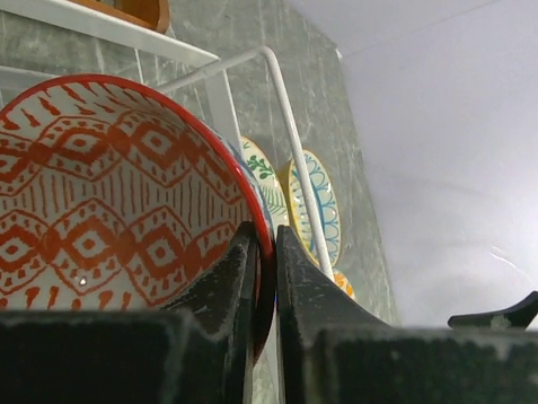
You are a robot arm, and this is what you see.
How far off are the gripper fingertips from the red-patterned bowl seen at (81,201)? Around 8.0 centimeters, I'd say.
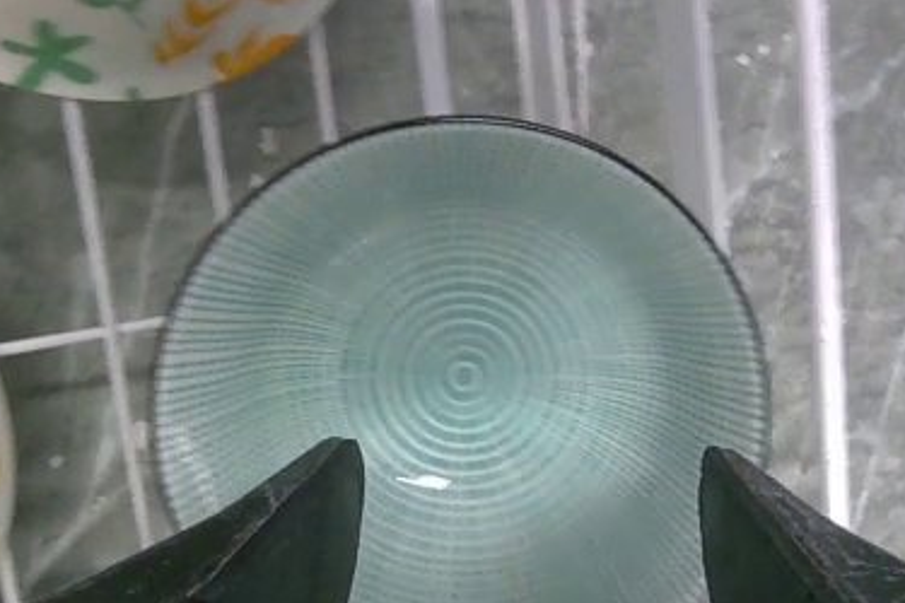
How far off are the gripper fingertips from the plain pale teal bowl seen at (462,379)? Around 6.1 centimeters, I'd say.
